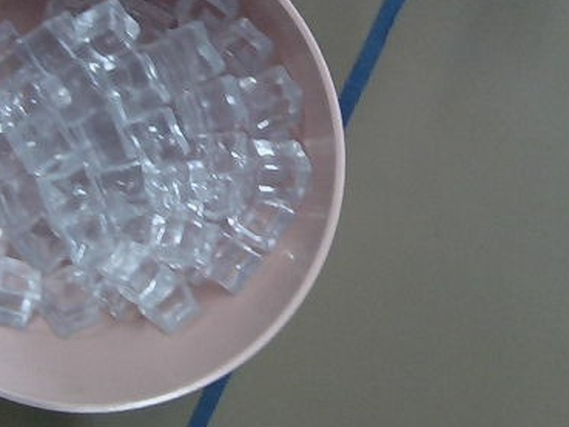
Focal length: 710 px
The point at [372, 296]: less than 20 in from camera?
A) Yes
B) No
A

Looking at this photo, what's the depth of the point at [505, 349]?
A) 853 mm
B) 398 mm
B

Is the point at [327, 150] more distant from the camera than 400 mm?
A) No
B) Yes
A

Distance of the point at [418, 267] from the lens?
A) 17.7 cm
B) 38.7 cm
B

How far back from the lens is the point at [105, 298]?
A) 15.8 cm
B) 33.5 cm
B

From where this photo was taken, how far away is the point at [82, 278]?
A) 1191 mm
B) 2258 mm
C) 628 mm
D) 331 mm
D

